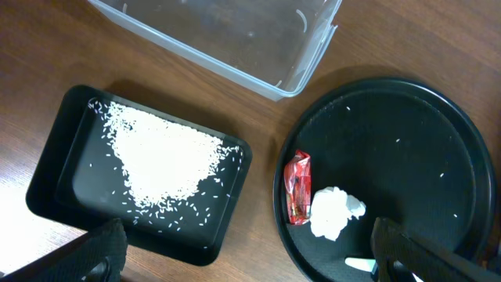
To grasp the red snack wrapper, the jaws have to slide right.
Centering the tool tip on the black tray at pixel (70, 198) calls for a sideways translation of 27cm left.
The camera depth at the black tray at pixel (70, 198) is 37cm.
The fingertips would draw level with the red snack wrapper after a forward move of 25cm.
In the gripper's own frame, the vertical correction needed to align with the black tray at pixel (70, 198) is 17cm down.
